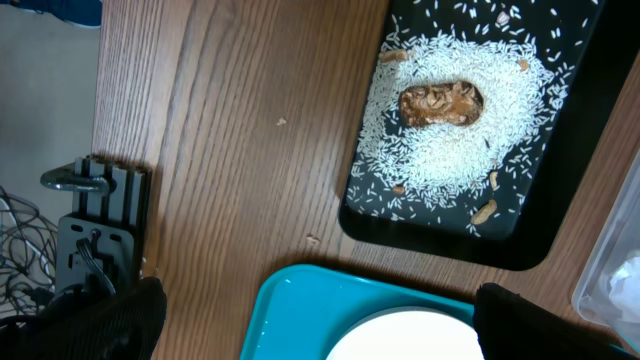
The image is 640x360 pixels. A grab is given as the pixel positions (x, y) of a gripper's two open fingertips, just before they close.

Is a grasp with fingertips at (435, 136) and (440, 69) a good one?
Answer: Yes

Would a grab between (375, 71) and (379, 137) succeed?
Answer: No

